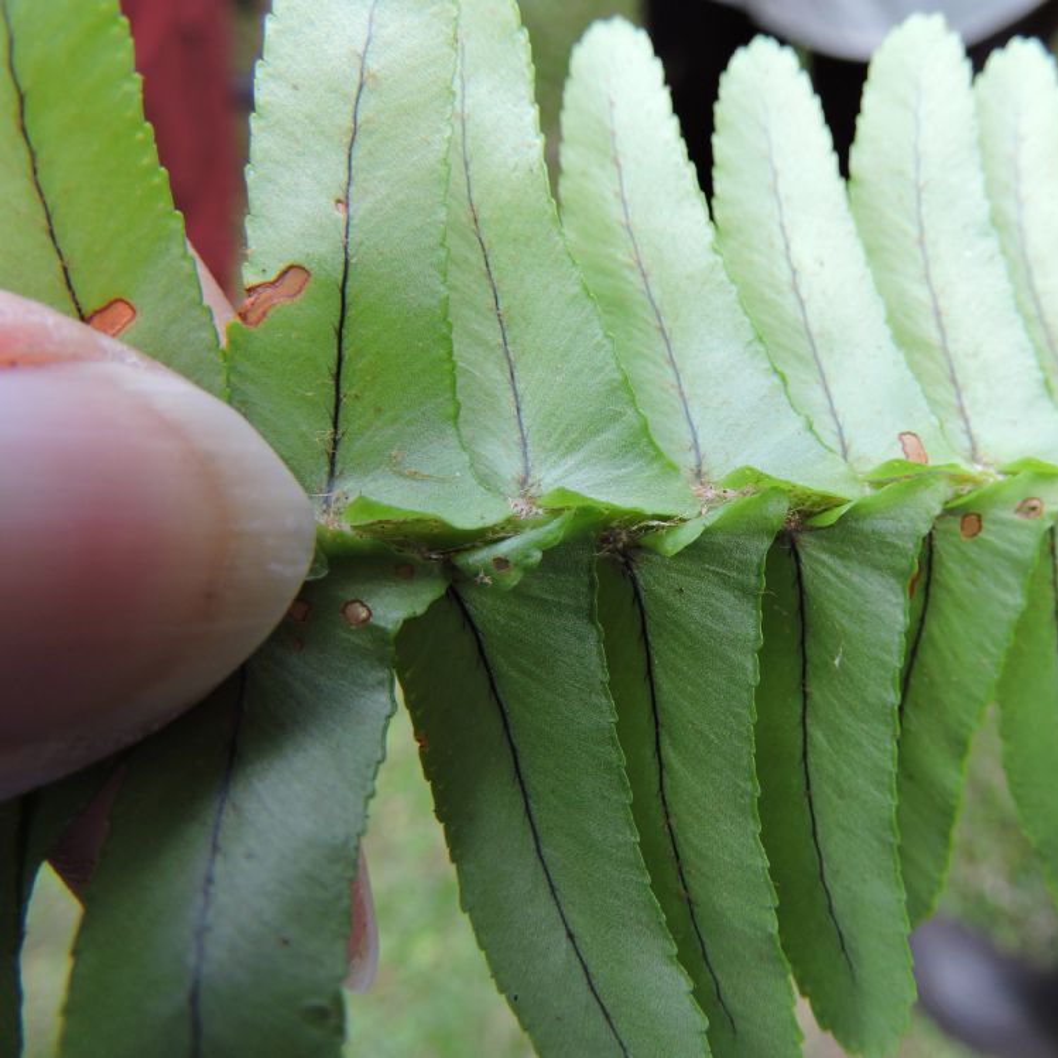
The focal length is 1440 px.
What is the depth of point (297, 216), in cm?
6.4
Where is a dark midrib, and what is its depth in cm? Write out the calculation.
Position in the image: (661, 784)
Opposite edges: (627, 555), (733, 1030)
Size in pixels = √((733 − 627)² + (1030 − 555)²) = 487 px
Actual size ≈ 2.3 cm
Depth = focal length × actual size / size in pixels = 1440 × 2.3 / 487 = 6.8 cm
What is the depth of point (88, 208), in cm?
6.1
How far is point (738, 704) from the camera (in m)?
0.069
